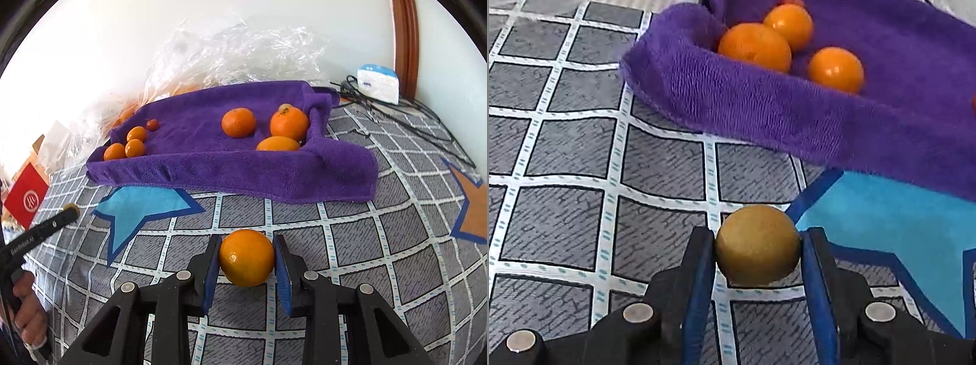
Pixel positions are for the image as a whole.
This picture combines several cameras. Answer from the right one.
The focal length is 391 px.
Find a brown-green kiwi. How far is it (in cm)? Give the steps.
Pixel: (757, 245)
Edges: (757, 204), (757, 287)
Apparent size = 287 - 204 = 83 px
True size ~ 2.5 cm
Distance from the camera = focal length * true size / apparent size = 391 * 2.5 / 83 = 11.8 cm
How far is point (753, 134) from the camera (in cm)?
18.5
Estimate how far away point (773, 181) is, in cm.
17.6
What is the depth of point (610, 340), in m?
0.07
